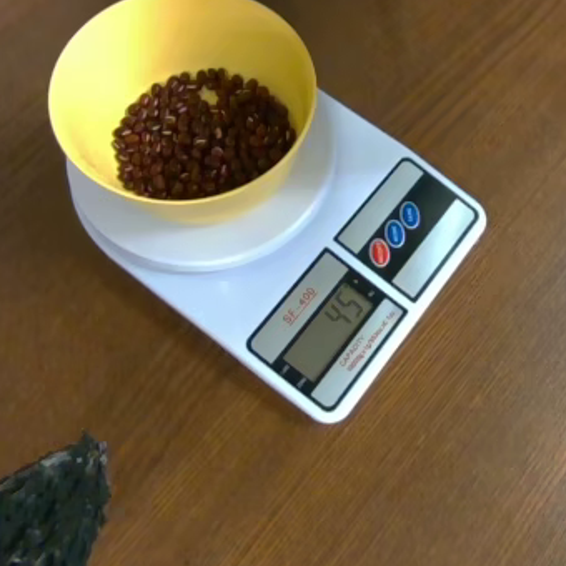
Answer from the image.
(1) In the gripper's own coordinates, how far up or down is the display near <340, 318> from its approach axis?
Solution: down 6.7 centimeters
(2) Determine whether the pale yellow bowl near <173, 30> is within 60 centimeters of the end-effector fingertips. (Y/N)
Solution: Y
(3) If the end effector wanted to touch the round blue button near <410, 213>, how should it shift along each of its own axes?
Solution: right 2.6 centimeters, down 2.4 centimeters, forward 22.2 centimeters
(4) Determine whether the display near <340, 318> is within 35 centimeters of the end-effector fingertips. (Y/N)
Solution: Y
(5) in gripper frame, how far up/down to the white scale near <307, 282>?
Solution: down 5.0 centimeters
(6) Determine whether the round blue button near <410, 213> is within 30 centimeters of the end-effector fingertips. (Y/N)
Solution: Y
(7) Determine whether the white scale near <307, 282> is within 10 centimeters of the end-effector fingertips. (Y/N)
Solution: N
